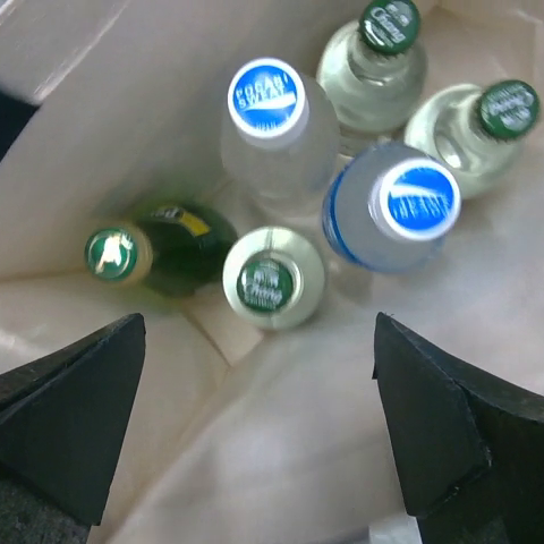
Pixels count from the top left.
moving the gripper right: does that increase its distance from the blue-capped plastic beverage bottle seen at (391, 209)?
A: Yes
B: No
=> B
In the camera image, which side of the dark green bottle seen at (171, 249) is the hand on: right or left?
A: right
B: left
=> A
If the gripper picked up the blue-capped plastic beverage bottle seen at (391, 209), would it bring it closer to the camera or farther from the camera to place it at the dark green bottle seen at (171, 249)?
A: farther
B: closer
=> A
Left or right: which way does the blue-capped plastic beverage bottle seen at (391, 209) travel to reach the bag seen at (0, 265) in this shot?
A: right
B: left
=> B
